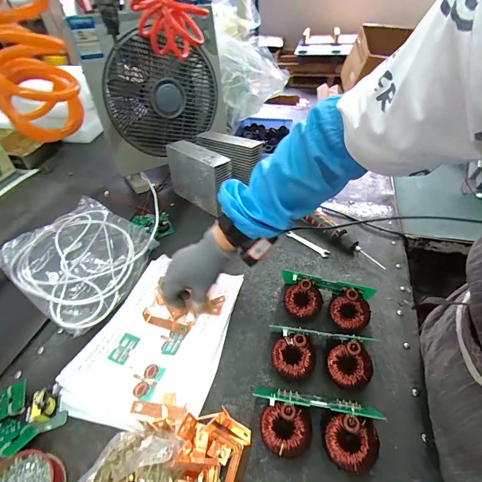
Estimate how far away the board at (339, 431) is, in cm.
39.7
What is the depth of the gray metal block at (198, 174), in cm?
80.0
